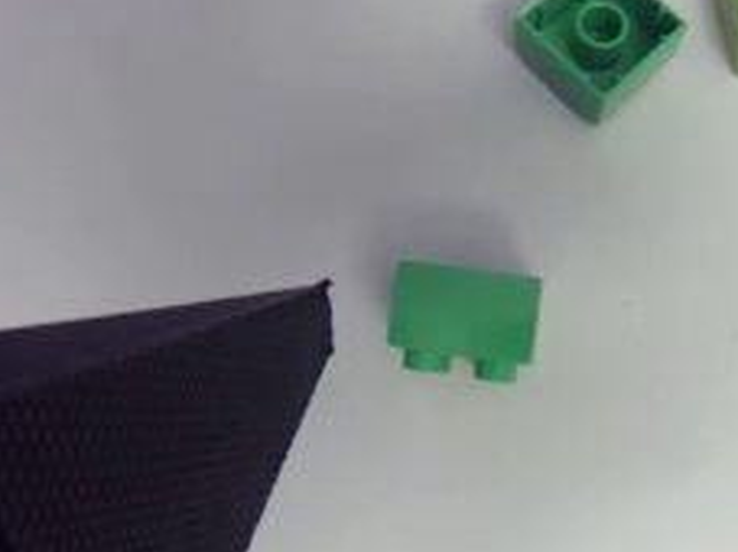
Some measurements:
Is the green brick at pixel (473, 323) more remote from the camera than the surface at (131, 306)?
Nope.

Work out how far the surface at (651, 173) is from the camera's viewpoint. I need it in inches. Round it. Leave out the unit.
7

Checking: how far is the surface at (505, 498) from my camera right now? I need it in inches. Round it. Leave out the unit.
7

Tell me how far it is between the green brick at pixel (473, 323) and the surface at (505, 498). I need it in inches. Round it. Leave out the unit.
2

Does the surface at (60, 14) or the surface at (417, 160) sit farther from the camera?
surface at (60, 14)

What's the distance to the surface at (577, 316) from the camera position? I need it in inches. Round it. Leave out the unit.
7

